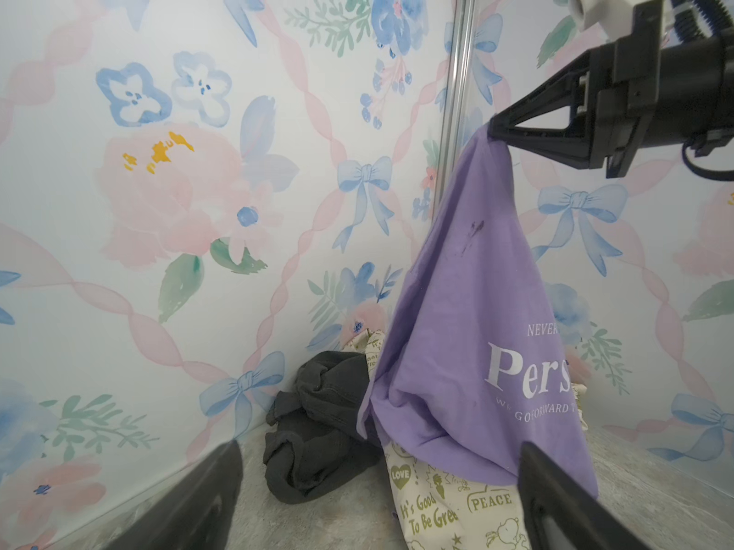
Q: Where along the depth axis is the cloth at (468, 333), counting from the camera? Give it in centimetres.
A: 27.8 cm
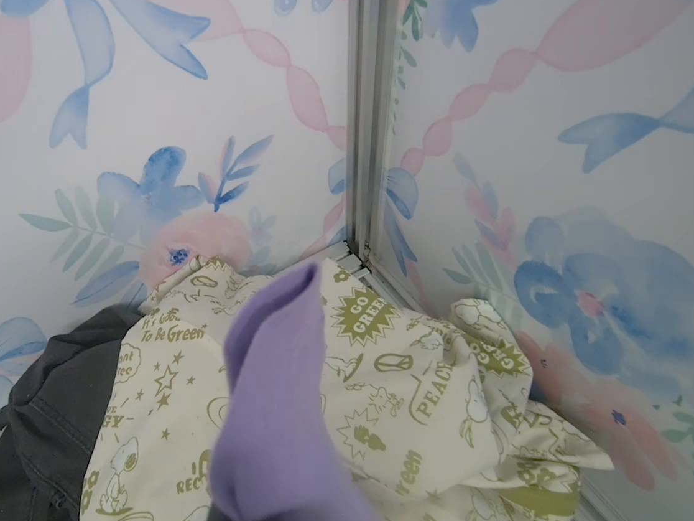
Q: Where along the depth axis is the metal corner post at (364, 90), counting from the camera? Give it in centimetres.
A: 47.6 cm
